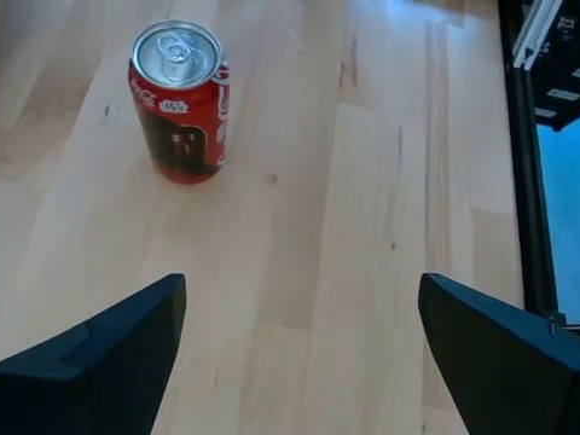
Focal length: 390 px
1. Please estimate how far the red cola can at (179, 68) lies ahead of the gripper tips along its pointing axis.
15.8 cm
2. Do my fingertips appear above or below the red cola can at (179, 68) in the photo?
below
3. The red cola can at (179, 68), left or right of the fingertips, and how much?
left: 6.1 cm
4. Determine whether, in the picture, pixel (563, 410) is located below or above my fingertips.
below
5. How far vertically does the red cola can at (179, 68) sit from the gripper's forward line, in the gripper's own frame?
up: 6.2 cm
